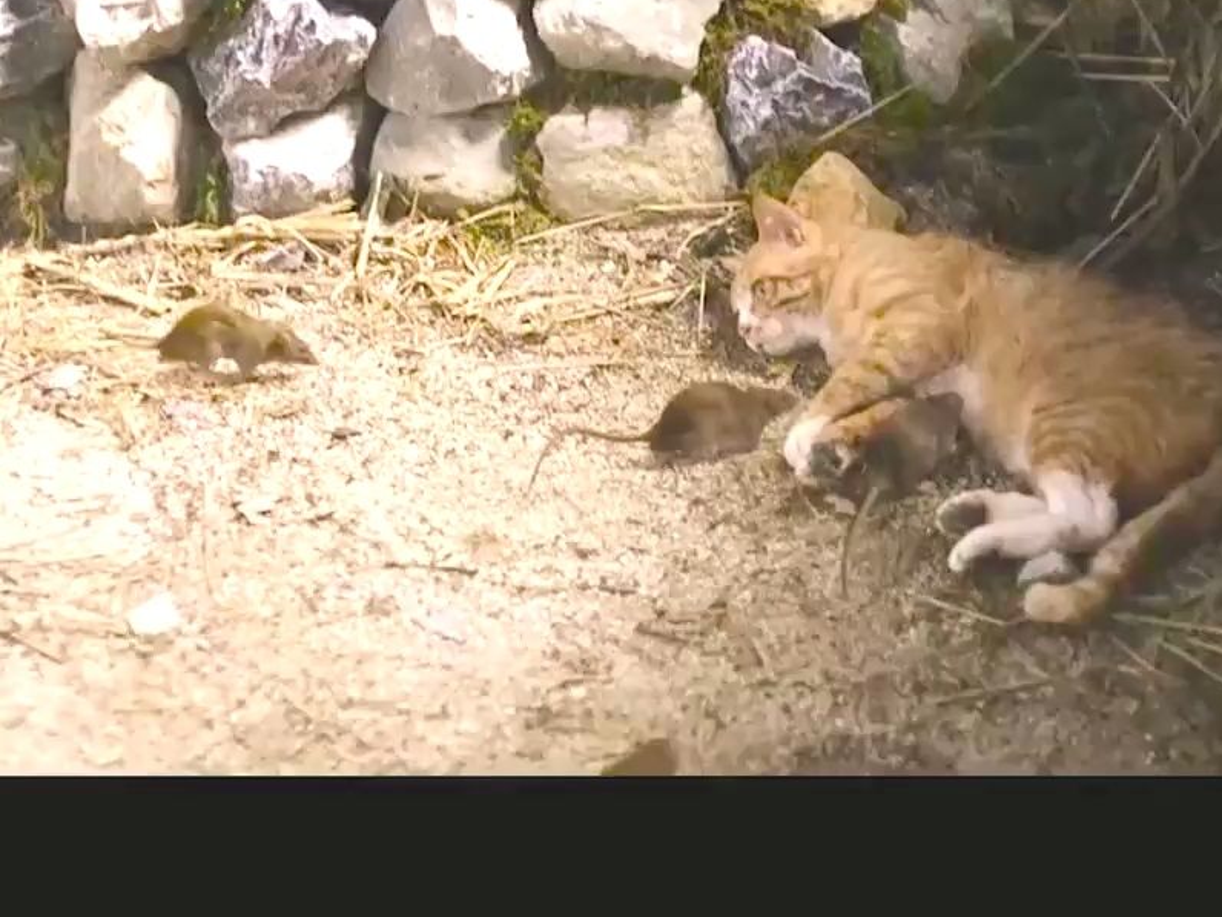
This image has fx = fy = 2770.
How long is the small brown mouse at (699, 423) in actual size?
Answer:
17 cm.
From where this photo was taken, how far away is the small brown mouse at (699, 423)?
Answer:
177 cm.
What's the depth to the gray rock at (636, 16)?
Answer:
181 cm.
